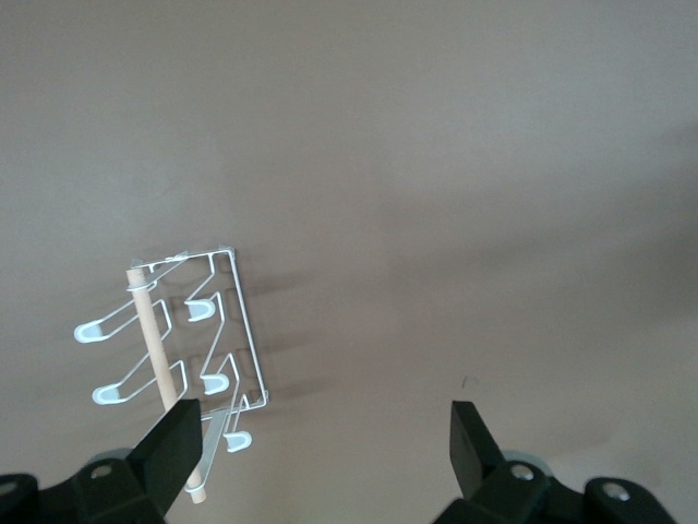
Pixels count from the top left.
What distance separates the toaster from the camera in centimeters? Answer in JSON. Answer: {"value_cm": null}
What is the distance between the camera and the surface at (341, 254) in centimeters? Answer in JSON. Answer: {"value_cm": 59.0}
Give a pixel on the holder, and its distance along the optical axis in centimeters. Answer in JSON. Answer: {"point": [201, 310], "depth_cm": 41.8}
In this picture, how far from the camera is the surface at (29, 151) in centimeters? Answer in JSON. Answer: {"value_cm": 51.4}
